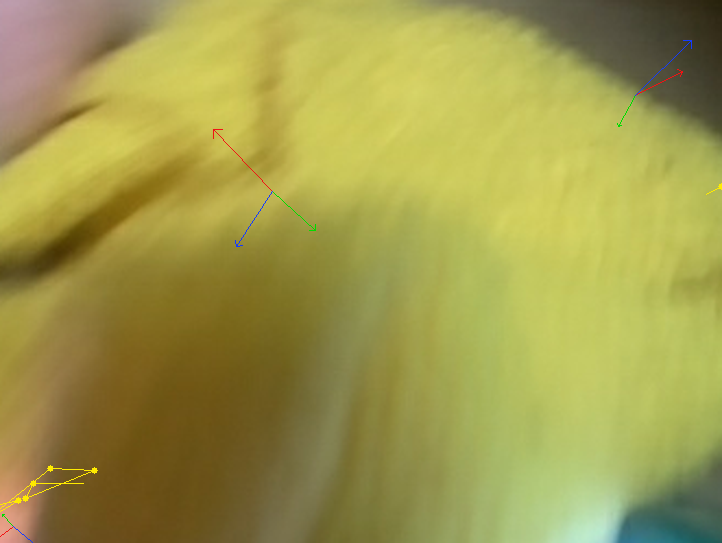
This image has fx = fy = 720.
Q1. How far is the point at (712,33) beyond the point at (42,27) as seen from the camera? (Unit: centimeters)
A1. ~2.1 centimeters

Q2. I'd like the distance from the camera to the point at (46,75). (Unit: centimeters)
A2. ~8.1 centimeters

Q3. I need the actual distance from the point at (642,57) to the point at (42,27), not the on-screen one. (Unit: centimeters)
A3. ~7.5 centimeters

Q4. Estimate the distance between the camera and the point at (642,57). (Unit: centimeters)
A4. ~9.9 centimeters

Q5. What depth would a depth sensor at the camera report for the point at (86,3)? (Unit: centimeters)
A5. ~8.2 centimeters

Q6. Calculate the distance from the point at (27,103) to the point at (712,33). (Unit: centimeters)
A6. ~8.8 centimeters

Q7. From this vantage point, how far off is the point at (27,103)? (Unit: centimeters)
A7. ~8.0 centimeters

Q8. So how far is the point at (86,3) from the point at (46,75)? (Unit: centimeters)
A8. ~1.0 centimeters

